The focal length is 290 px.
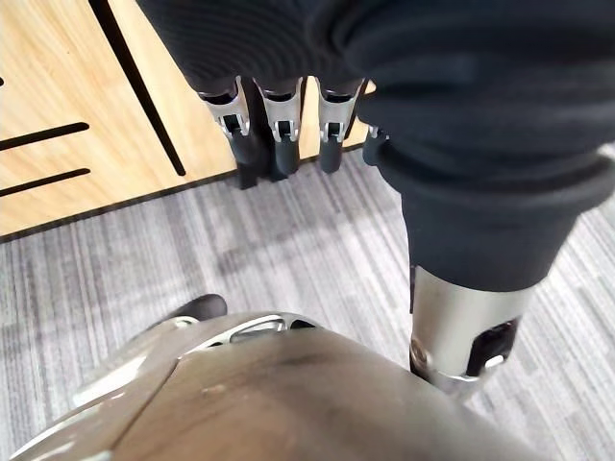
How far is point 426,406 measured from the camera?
0.099m

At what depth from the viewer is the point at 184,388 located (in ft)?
0.443

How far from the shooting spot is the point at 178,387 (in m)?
0.136

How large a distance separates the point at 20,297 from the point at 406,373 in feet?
2.416

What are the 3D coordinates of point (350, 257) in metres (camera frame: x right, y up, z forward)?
(0.078, -0.041, 0.647)

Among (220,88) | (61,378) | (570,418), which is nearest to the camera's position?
(220,88)

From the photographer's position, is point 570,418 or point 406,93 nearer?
point 406,93

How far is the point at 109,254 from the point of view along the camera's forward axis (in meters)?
0.593

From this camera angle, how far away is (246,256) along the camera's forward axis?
24.50 inches

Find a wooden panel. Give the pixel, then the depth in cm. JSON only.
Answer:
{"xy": [77, 115], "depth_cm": 36.4}

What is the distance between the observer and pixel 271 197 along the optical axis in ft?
2.239

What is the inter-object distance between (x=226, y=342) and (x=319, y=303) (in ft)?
1.453

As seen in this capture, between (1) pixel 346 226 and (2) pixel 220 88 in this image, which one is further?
(1) pixel 346 226

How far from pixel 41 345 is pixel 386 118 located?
72.1cm

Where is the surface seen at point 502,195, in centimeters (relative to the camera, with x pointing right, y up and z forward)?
(3.7, 0.9, 5.8)

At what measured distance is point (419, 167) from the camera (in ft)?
0.219

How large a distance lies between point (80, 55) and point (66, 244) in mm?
438

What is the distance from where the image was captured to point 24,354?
0.515 meters
